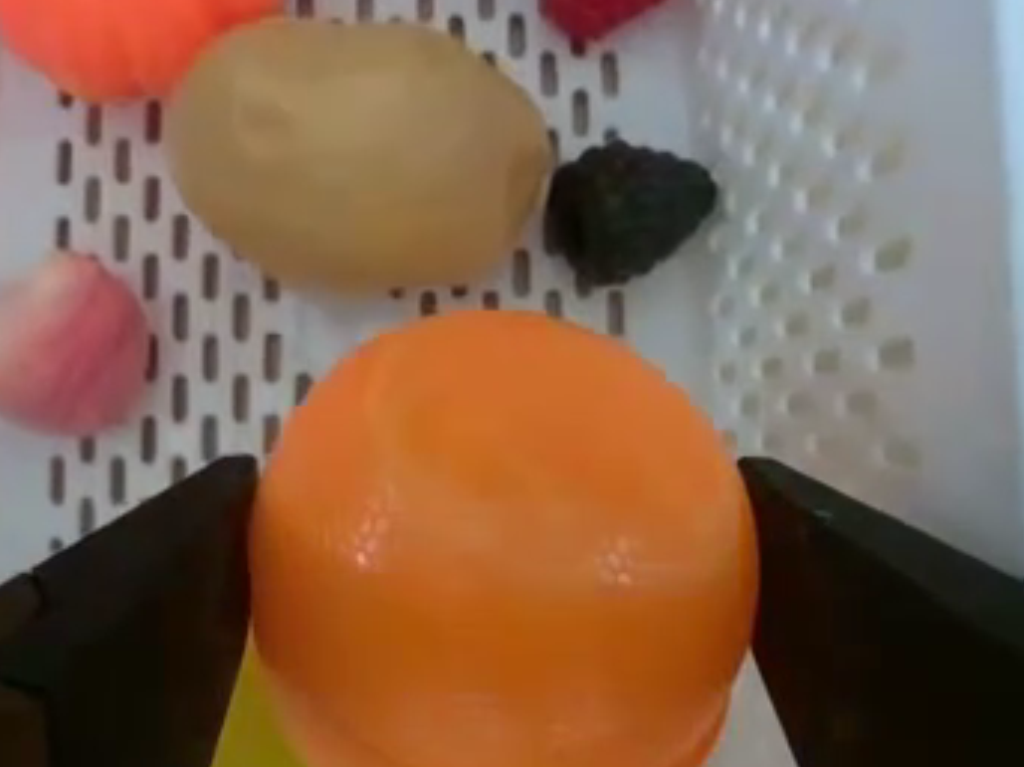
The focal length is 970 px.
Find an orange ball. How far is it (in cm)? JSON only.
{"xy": [506, 526], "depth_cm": 7.8}
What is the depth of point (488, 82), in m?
0.14
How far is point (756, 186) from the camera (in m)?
0.15
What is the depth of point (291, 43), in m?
0.14
